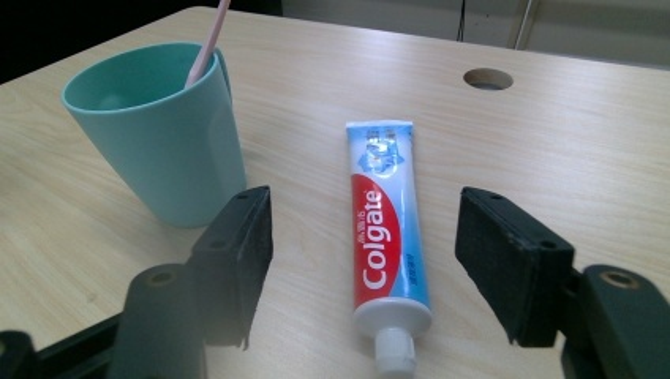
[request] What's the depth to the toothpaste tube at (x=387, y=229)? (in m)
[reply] 0.186 m
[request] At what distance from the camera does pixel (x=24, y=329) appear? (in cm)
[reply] 19.5 cm
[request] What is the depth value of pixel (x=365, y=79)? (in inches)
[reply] 14.9 in
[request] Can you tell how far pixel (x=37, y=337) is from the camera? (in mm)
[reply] 191 mm
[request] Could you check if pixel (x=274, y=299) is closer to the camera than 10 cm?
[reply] no
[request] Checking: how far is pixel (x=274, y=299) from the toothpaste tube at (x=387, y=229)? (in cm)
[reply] 7.7 cm
